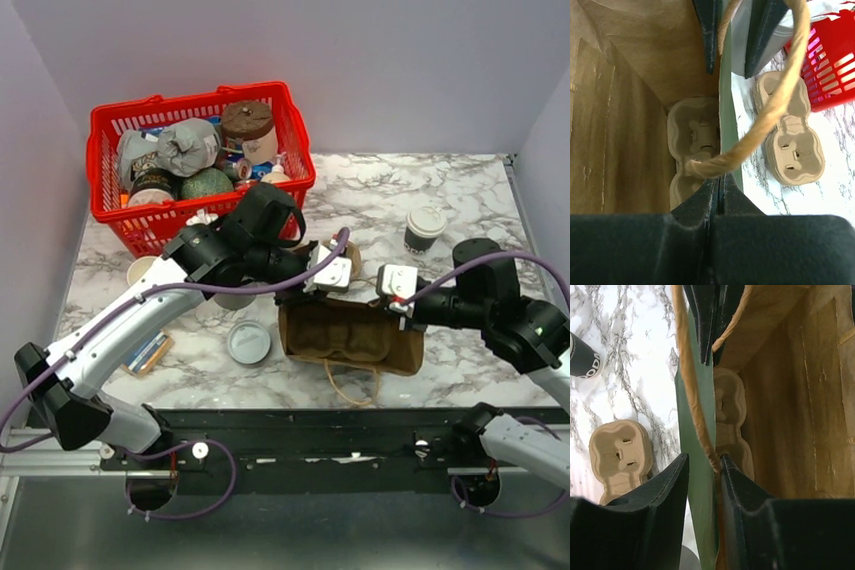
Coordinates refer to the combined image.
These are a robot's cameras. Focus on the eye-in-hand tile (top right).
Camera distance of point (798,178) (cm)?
39.4 cm
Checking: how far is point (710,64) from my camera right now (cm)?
14.6 cm
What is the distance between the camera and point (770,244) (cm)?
3.1 cm
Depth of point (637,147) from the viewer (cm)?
26.8 cm
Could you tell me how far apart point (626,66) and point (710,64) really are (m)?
0.135 m
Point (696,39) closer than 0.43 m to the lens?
Yes
